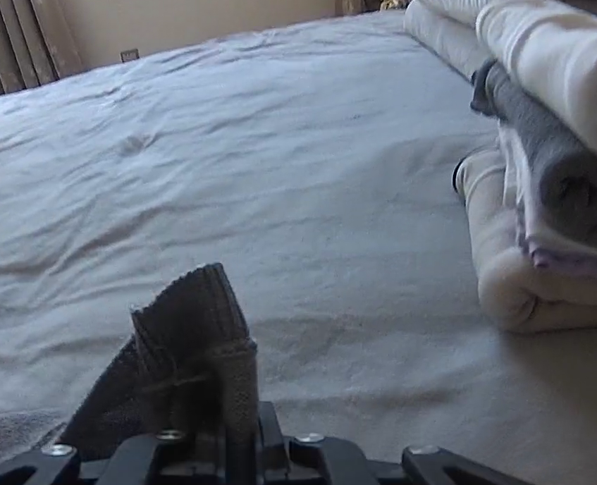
Q: Checking: how far is point (311, 98) from point (131, 273)? [millimetres] A rough figure will do.
A: Straight line: 390 millimeters.
Q: Can you estimate how far point (466, 77) is from point (203, 200)? [millimetres] A rough figure will do.
A: Close to 394 millimeters.
Q: Depth-wise, how much farther is point (311, 98) than point (165, 256)? [millimetres] A rough figure will do.
A: 279 millimeters.
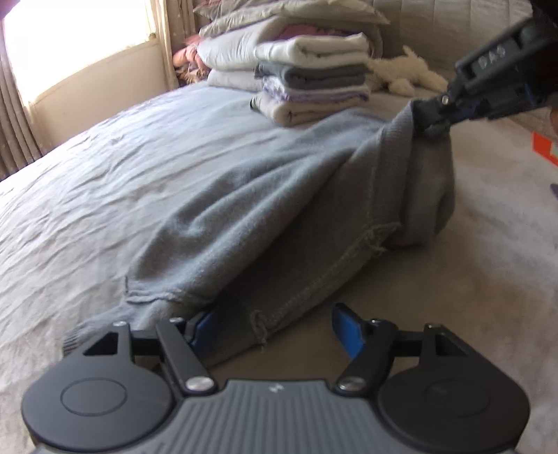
Q: Checking: how far is point (136, 159) from point (453, 379)? [millimetres] A rough figure will do.
A: Straight line: 538 millimeters.
Q: Can you estimate how far point (157, 279) is from point (436, 283)? [millimetres] A rough figure will do.
A: Close to 200 millimeters.
Q: Depth-wise, how much farther is point (231, 69) than point (453, 379)? [millimetres] A rough figure will do.
A: 691 millimeters.
